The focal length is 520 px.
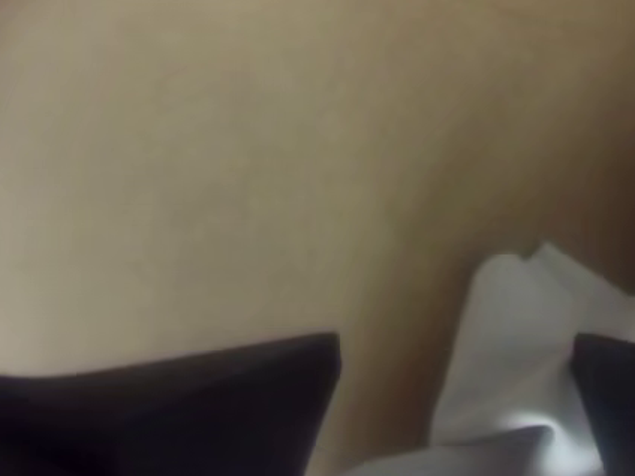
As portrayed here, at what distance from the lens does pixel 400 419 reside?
0.471 ft

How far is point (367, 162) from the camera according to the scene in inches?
5.88

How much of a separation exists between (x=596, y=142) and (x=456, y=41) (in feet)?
0.193

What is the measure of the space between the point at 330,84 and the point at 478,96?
47mm

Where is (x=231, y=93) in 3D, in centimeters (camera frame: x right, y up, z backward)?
(-2.7, 4.2, -15.0)

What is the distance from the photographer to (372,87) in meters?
0.151

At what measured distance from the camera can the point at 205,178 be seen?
0.148 metres

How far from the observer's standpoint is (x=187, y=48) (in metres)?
0.152

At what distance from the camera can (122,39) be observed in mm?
152

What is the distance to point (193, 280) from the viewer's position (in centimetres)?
14.6

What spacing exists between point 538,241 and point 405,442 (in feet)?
0.244

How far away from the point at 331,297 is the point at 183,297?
43mm

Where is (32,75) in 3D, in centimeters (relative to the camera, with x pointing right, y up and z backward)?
(-10.1, 5.1, -15.0)

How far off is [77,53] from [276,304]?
0.346ft

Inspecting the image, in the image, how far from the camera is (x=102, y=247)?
146 mm

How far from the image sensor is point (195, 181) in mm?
148

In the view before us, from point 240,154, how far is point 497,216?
79 mm

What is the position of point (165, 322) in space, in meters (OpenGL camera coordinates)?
(-0.045, -0.024, -0.145)
